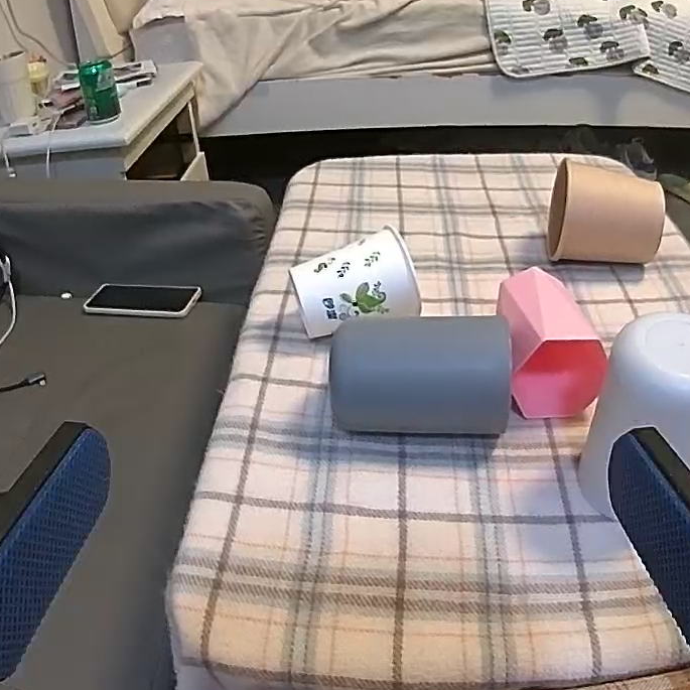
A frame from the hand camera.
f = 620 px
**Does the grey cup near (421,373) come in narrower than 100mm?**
yes

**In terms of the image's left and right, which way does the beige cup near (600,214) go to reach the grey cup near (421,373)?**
left

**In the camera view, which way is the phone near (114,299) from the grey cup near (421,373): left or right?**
left

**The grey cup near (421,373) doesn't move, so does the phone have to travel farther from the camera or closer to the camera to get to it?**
closer

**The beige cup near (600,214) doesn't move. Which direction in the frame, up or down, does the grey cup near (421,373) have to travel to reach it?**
up

